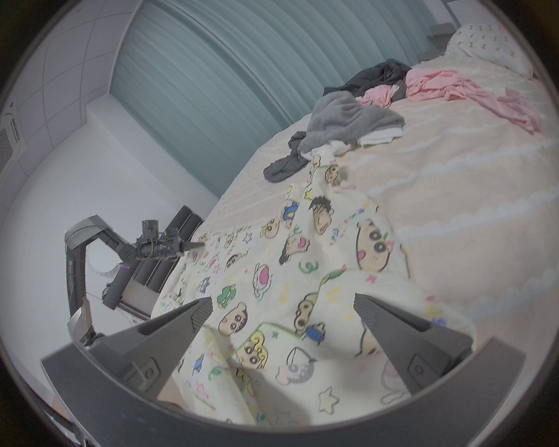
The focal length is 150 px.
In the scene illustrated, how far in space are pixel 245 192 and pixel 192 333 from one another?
54.8 centimetres

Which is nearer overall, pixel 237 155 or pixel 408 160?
pixel 408 160

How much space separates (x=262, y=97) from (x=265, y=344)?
5.316ft

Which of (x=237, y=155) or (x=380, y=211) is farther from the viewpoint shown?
(x=237, y=155)

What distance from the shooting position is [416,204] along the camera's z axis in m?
0.12

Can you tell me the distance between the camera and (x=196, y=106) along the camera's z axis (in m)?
1.25

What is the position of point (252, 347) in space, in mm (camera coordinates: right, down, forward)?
(-28, 129, 128)

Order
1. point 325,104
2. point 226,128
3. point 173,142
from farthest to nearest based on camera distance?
point 173,142, point 226,128, point 325,104

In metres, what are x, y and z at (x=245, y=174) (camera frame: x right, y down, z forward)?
(-0.188, -0.278, 0.819)

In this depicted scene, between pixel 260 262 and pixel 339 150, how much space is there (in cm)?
26.1

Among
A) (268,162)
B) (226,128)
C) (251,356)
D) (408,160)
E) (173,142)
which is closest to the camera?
(251,356)

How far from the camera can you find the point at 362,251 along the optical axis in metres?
0.12

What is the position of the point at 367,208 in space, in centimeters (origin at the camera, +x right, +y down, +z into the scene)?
(9.3, -1.5, 14.4)

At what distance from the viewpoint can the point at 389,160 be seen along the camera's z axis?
0.18 m

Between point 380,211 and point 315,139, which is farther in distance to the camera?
point 315,139

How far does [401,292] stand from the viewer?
0.08m

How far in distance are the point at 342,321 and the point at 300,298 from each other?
0.159 feet

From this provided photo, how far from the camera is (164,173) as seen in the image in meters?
1.74

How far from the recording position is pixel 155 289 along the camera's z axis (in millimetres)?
1388

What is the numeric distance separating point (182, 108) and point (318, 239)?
208.5cm

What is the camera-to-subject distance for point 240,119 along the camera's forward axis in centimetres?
133.4

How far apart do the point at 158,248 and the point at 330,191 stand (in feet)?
1.58

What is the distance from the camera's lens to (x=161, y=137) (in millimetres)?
1584
